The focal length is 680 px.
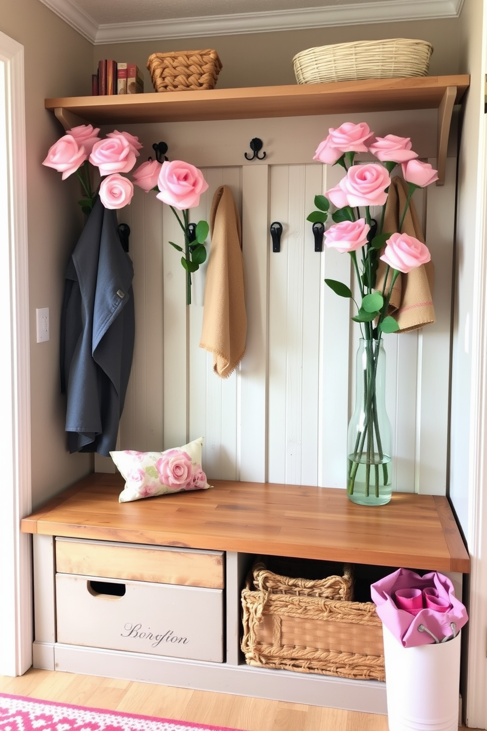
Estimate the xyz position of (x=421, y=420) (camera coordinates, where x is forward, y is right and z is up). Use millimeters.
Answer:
(2432, 634, -194)

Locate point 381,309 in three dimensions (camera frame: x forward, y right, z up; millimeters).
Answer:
(2262, 456, 186)

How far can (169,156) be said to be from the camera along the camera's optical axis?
254 cm

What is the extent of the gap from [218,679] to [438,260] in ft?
5.08

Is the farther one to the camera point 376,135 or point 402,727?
point 376,135

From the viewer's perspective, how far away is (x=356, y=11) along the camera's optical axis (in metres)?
2.38

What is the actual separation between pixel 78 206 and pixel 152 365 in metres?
0.66

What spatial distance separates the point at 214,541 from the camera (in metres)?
2.06

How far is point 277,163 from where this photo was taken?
2.45 meters

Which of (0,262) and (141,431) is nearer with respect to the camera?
(0,262)

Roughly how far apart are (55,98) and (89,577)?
1576mm

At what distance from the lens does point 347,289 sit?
2303 millimetres

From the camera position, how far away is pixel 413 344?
7.94 feet

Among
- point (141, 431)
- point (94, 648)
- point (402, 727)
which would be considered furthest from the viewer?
point (141, 431)

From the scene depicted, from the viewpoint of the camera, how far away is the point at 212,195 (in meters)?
2.53

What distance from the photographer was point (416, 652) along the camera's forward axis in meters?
1.78

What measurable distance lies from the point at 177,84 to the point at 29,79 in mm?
475

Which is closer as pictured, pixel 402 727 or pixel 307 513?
pixel 402 727

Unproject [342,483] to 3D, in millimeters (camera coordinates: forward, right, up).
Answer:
(2537, 366, -437)

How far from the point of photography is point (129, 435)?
2707 mm

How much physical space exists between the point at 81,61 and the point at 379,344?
152cm

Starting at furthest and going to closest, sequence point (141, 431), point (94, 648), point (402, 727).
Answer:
point (141, 431)
point (94, 648)
point (402, 727)

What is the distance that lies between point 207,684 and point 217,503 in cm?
56
